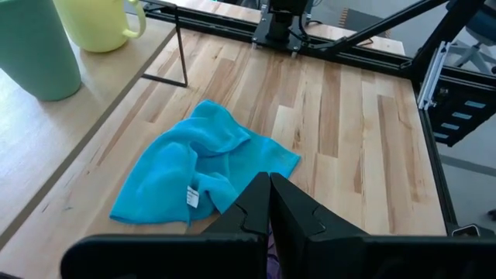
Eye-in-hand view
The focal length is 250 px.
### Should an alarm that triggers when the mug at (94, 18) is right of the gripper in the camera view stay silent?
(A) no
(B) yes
B

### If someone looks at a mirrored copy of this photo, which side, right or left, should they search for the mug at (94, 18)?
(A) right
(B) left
A

